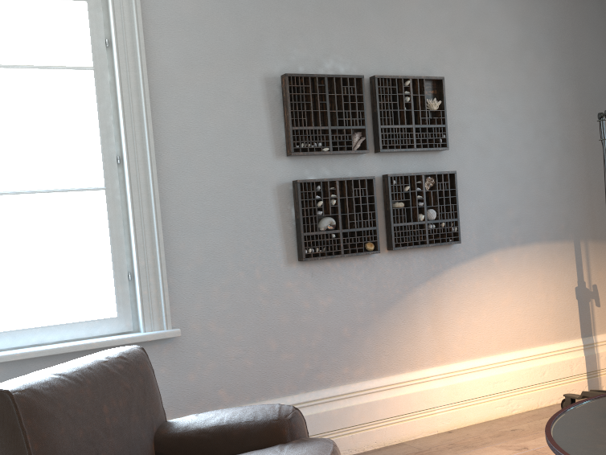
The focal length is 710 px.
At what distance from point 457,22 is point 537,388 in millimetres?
2235

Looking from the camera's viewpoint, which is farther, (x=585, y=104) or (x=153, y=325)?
(x=585, y=104)

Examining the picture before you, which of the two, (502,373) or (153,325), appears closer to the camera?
(153,325)

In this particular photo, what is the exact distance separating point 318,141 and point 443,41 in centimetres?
108

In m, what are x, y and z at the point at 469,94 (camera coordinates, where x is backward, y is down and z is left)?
(-4.26, -0.79, -0.99)

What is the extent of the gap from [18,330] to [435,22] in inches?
111

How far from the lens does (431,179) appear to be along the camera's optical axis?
4.01 m

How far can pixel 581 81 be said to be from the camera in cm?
468

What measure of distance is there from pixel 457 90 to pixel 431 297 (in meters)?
1.23

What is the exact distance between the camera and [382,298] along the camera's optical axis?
3882 millimetres

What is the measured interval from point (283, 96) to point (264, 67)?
180mm

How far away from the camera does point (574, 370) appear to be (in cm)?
443

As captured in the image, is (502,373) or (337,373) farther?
(502,373)

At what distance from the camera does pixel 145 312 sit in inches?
129

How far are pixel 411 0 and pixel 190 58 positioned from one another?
1.41 metres

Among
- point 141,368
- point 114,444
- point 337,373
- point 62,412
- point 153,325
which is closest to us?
point 62,412

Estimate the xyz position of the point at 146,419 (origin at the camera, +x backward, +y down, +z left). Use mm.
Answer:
(-2448, 665, 543)

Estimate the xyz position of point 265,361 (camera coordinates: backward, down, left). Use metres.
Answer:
(-3.54, 0.67, 0.19)

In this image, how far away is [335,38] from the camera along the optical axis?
3.86 meters

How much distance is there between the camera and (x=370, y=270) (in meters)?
3.86

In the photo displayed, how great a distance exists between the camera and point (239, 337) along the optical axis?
11.5 ft

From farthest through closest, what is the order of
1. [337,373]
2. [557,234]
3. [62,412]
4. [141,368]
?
1. [557,234]
2. [337,373]
3. [141,368]
4. [62,412]

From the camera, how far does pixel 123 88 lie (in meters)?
3.31
